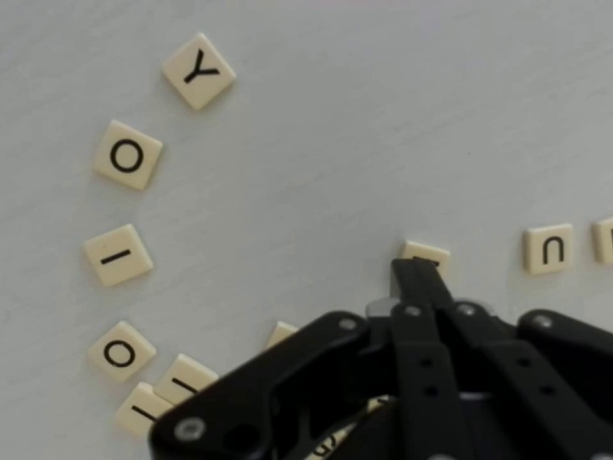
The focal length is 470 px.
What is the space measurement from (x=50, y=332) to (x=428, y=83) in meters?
0.17

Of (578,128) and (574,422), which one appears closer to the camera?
(574,422)

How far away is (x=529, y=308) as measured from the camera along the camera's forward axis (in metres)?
0.20

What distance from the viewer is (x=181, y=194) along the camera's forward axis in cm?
17.4

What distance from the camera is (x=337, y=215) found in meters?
0.18

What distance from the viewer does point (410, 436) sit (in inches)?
2.90

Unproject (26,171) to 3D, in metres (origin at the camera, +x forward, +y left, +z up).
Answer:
(0.169, 0.097, 0.020)

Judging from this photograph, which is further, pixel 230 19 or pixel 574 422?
pixel 230 19

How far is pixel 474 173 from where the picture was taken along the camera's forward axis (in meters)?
0.18

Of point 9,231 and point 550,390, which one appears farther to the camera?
point 9,231

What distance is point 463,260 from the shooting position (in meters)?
0.19

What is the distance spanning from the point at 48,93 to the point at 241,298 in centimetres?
9.8

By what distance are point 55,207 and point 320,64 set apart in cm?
10.7

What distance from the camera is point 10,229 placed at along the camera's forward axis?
6.81 inches

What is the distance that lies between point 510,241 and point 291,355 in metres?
0.12

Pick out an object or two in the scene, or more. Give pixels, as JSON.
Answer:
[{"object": "cream letter tile", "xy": [431, 251]}]

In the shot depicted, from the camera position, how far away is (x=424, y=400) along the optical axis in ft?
0.28

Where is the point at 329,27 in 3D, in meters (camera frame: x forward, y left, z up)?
(0.165, -0.008, 0.071)
